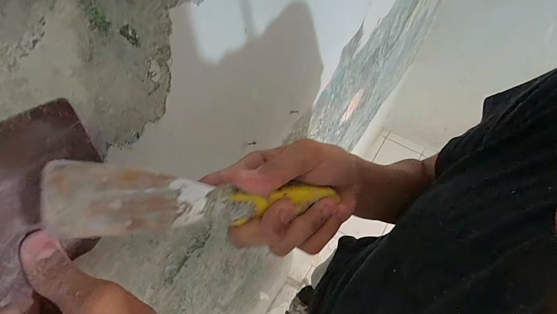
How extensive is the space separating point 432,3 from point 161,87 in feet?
4.513

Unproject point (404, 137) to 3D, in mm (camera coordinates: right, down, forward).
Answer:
(1005, -154, 2285)

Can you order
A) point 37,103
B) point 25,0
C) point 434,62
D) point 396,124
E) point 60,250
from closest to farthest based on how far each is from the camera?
point 25,0 → point 37,103 → point 60,250 → point 434,62 → point 396,124

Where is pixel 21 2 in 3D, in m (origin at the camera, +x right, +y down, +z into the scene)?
(-0.109, -0.065, 0.122)

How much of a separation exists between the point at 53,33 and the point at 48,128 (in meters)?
0.049

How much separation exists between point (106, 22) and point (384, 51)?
82.8cm

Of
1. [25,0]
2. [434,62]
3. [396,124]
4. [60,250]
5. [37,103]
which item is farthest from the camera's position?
[396,124]

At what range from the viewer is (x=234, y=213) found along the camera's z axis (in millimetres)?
192

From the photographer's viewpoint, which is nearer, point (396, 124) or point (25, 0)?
point (25, 0)

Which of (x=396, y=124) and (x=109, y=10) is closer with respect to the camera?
(x=109, y=10)

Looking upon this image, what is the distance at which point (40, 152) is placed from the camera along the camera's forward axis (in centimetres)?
15.8

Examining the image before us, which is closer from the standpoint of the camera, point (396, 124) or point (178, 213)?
point (178, 213)

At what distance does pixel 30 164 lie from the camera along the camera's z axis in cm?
15.7

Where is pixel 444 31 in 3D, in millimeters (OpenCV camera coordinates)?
(935, -706, 1619)

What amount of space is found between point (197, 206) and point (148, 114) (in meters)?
0.080

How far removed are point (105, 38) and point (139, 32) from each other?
2.1cm

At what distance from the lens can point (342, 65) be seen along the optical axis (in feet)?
1.876

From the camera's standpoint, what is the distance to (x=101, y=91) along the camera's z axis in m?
0.172

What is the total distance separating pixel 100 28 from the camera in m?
0.154

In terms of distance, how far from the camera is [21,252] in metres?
0.166

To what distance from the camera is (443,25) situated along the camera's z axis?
1594 millimetres

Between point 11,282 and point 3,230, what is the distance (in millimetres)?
28

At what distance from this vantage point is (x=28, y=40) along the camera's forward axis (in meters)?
0.130
